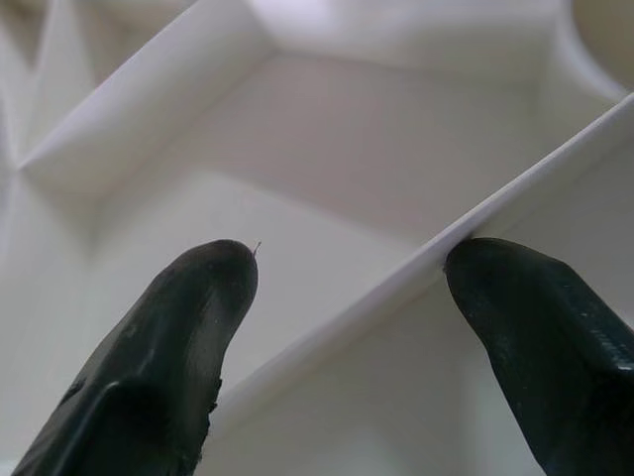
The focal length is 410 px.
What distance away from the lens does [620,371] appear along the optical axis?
0.175 feet

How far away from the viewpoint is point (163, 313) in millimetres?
64

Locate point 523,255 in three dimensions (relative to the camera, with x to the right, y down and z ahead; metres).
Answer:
(0.040, 0.003, 0.079)

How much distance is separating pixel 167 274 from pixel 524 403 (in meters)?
0.07

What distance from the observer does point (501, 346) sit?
0.08 m

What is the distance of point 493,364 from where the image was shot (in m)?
0.08

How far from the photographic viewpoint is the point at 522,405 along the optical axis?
7.2 cm

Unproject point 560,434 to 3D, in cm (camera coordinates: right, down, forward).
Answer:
(3.7, 3.0, 6.2)

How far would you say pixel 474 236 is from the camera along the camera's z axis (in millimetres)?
98

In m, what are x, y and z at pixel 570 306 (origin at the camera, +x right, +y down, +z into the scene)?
(0.039, 0.011, 0.063)

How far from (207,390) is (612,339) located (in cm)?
6.5

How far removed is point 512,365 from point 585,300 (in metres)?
0.02

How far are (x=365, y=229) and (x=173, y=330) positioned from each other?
0.08 m

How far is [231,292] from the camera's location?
8.6 cm

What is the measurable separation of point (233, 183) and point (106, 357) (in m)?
0.13

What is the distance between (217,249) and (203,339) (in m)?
0.03

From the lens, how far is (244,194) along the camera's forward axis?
0.18m

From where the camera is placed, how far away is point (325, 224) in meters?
0.14
